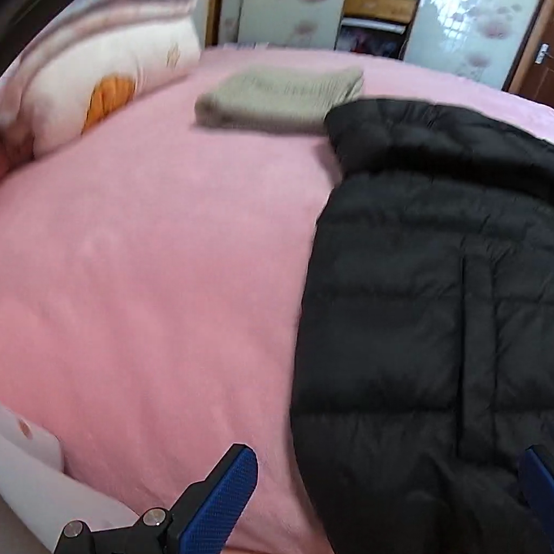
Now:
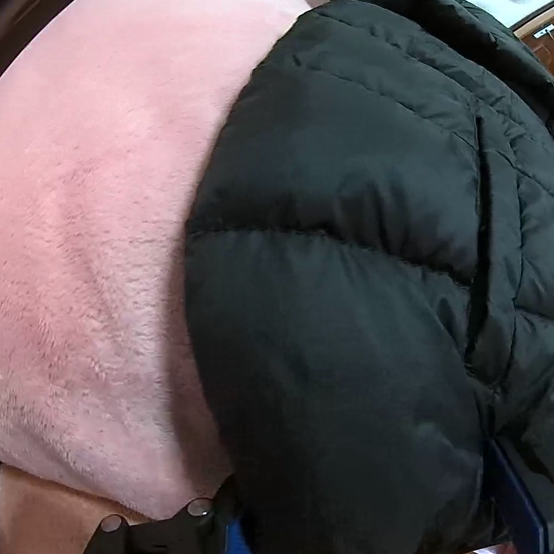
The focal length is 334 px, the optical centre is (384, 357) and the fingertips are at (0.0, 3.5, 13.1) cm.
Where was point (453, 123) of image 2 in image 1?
[437, 289]
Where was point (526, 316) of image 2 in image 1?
[504, 415]
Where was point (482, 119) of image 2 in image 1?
[466, 259]
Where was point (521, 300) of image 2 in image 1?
[498, 405]
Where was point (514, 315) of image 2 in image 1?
[491, 418]
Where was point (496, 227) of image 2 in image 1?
[467, 365]
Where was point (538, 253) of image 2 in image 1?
[509, 367]
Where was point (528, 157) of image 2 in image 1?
[508, 276]
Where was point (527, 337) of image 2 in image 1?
[506, 429]
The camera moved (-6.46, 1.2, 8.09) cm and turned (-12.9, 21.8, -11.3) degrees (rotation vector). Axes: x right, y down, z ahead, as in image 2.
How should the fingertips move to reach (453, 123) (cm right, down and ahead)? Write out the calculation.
Same point in image 1: (437, 289)
Lens distortion: too large to triangulate
Depth ≈ 12.3 cm
Right of the camera ≈ 3.2 cm
Down from the camera ≈ -10.7 cm
From the fingertips = (right, down, depth) - fingertips = (3.2, -10.7, 12.3) - (0.0, 3.5, 13.1) = (3.2, -14.2, -0.8) cm
Between the fingers? no
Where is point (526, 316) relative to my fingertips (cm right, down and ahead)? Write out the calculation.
Same point in image 1: (504, 415)
Lens distortion: small
Without the rotation = (504, 415) rotated by (12.9, -21.8, 11.3) degrees = (366, 346)
Shift in x = 366 - 526 = -160 px
Pixels from centre = 366 - 384 = -18 px
Depth = (focal length × move right - pixels from centre × move ahead) / shift = (334 × (-6.46) - (-18) × 8.09) / (-160) = (-2157.64 - (-145.62)) / (-160) = -2012.02 / (-160) = 12.6 cm
Right of the camera ≈ 5.8 cm
Down from the camera ≈ -1.7 cm
From the fingertips = (right, down, depth) - fingertips = (5.8, -1.7, 12.6) - (0.0, 3.5, 13.1) = (5.8, -5.2, -0.5) cm
Between the fingers? no
